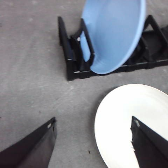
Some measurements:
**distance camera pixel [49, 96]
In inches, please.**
~13.7 inches

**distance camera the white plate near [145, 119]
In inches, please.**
~13.4 inches

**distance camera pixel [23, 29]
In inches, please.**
~17.1 inches

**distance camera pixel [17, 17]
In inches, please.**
~17.9 inches

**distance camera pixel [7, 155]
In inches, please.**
~3.0 inches

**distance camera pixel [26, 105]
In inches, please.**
~13.2 inches

